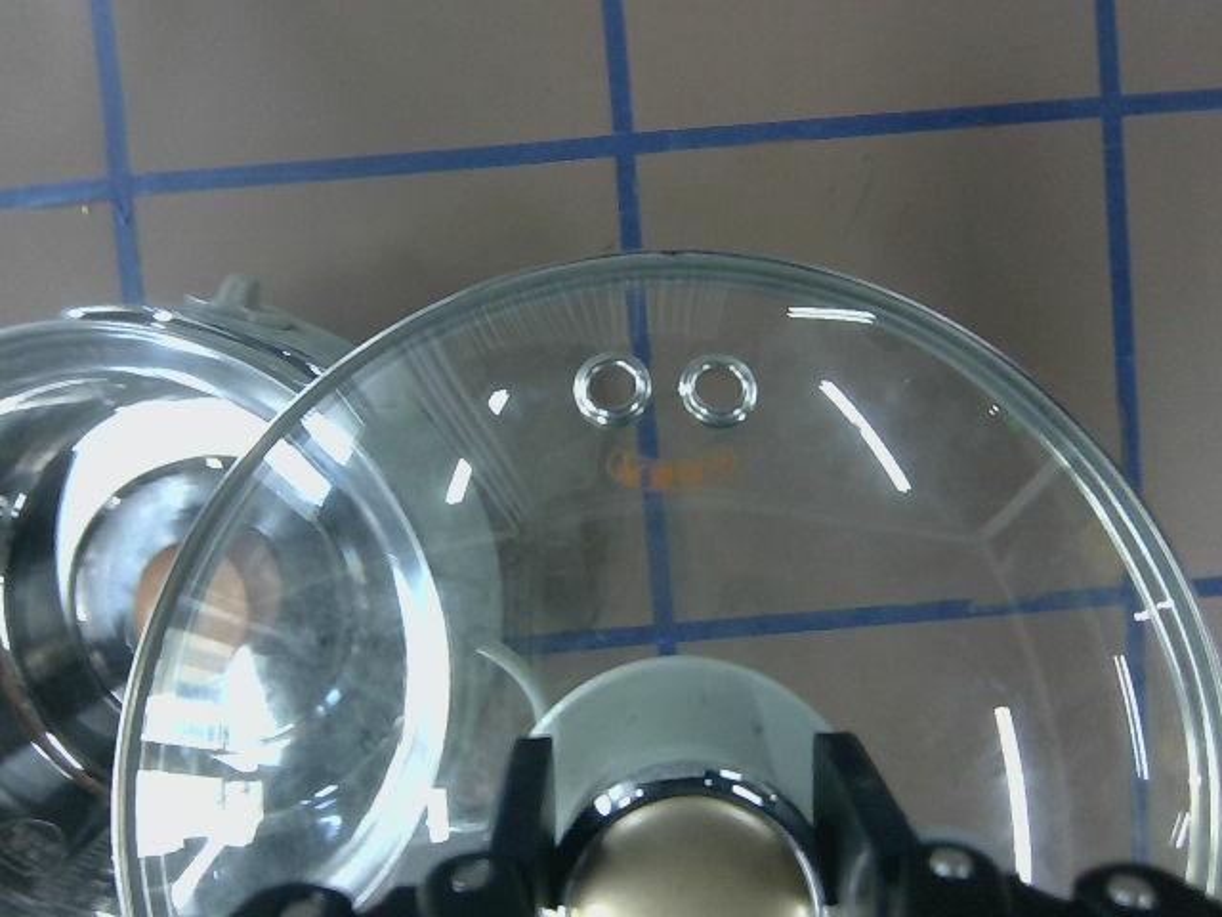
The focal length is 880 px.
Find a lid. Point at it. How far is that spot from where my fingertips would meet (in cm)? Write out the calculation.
Where the fingertips would meet: at (682, 784), depth ≈ 16.0 cm
Lid: at (558, 405), depth ≈ 23.0 cm
Ahead = object depth - fingertip depth = 23.0 - 16.0 = 7.0 cm
Right of the fingertips ≈ -2.8 cm
Down from the fingertips ≈ -7.2 cm
Straight-line distance = sqrt(ahead^2 + right^2 + down^2) = sqrt(7.0^2 + (-2.8)^2 + (-7.2)^2) = 10.4 cm
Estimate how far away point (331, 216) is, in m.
0.419
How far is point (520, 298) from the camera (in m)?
0.205
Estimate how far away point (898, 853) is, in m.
0.115
